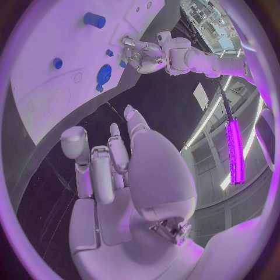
(1) If I'm looking through this camera, how far away is pixel [167, 95] (millimetres)? A rough figure will do.
Solution: 958
(2) quick check: pixel [205, 157] or pixel [150, 93] closer to cam?
Solution: pixel [150, 93]
(3) In terms of distance from the camera, does pixel [204, 172] exceed pixel [90, 92]?
Solution: yep
(4) Give an estimate of the distance between pixel [150, 93] and pixel [204, 172]. Measure in millimetres. A rough figure will do.
Solution: 2705
